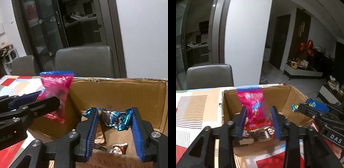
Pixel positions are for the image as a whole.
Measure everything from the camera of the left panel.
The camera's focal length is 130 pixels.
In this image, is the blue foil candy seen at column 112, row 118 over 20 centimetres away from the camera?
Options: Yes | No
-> No
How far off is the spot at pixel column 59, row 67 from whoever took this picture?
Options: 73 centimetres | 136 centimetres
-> 73 centimetres
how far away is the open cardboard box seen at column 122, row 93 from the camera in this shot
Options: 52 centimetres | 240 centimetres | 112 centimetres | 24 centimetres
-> 24 centimetres
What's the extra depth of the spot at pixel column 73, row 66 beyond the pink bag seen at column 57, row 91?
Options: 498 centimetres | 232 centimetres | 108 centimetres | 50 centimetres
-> 50 centimetres
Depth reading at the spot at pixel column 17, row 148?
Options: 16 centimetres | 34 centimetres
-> 34 centimetres
